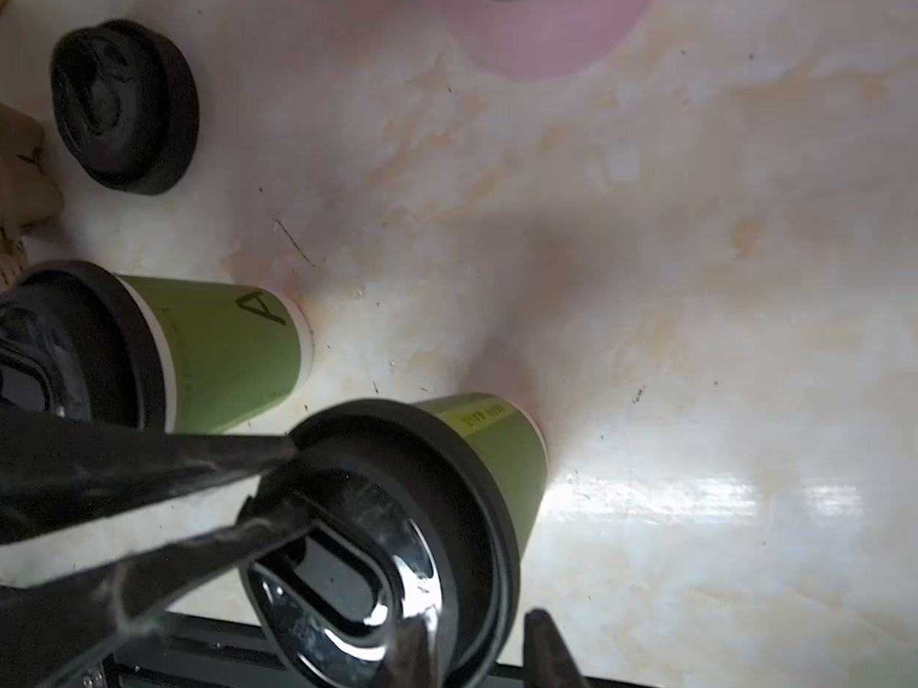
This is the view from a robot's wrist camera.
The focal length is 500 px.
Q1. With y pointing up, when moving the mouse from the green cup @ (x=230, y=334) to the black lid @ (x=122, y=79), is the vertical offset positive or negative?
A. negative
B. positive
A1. B

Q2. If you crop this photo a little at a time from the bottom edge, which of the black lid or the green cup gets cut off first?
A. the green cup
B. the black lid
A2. A

